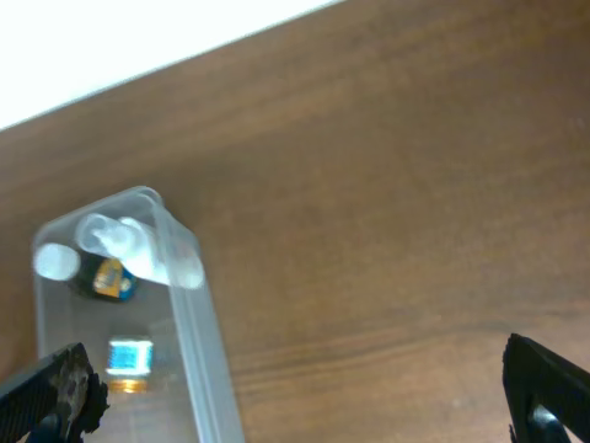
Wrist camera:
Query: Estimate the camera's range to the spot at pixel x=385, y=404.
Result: 14.0 inches.
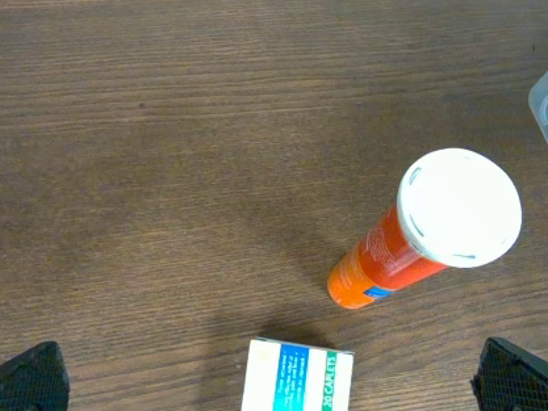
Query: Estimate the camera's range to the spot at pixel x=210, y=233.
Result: 9.9 inches.
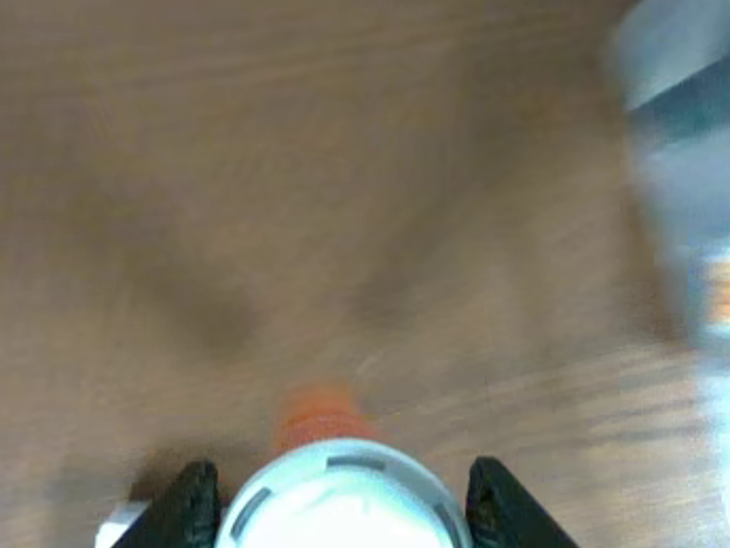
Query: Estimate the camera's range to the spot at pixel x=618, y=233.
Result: 10.8 inches.
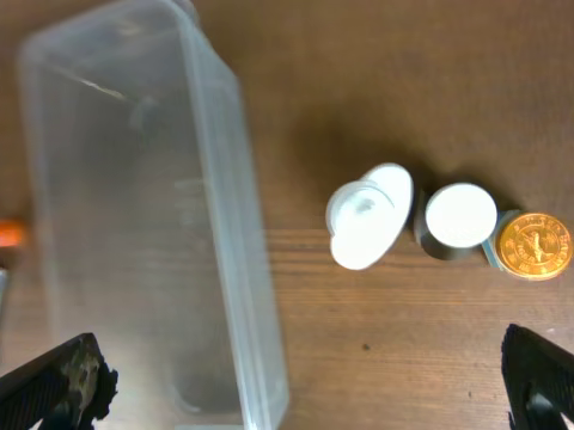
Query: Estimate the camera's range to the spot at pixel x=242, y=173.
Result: 12.2 inches.
